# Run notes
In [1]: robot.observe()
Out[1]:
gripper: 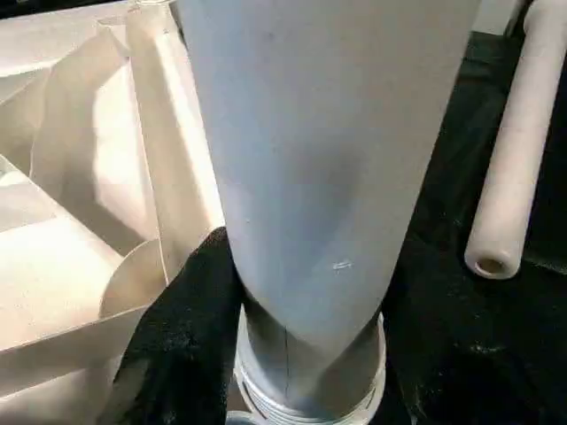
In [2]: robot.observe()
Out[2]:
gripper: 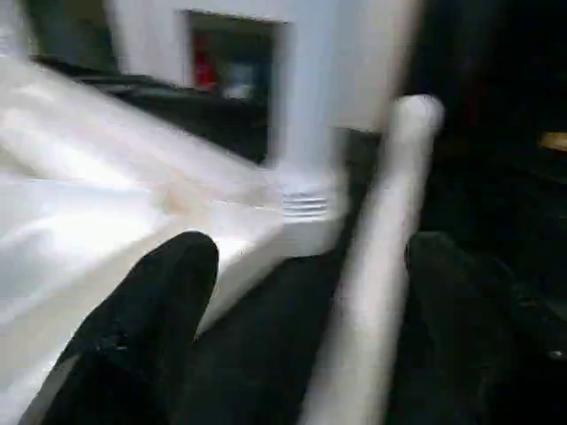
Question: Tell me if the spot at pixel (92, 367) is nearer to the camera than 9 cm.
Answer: Yes.

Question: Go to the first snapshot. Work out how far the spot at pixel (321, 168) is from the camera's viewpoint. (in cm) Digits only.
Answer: 5.2

